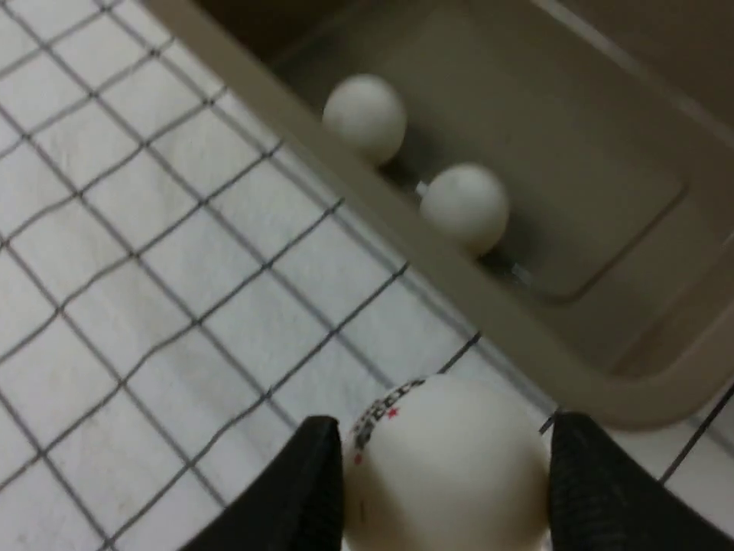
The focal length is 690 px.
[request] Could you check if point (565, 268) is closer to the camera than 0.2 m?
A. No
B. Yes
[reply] A
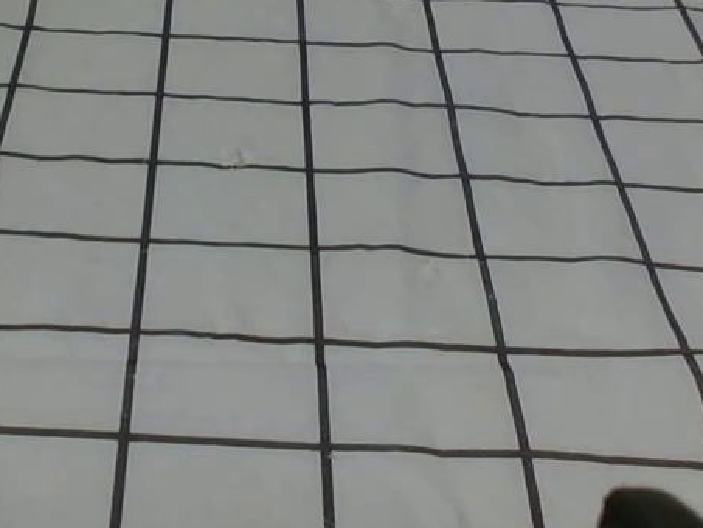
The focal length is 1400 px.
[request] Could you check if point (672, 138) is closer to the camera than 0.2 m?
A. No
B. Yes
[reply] A
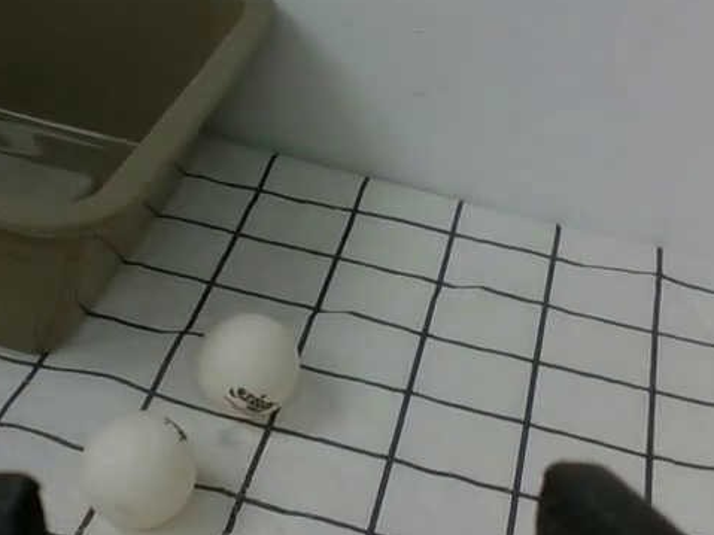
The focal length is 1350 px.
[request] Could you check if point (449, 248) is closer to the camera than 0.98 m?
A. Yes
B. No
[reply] A
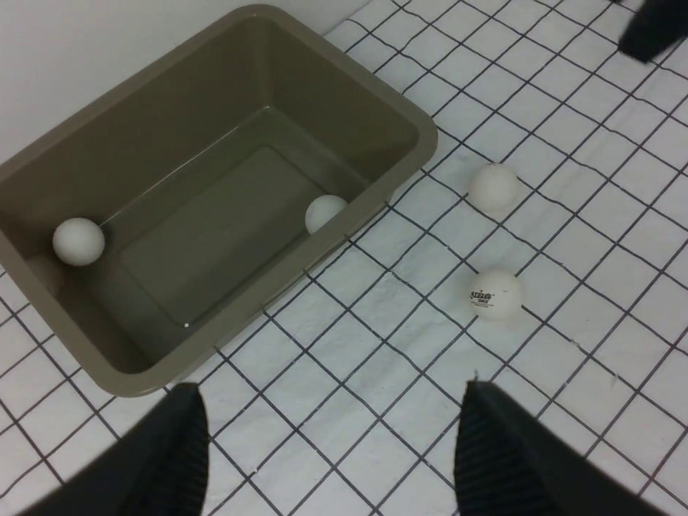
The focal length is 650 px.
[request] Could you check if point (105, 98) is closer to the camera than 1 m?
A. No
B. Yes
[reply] B
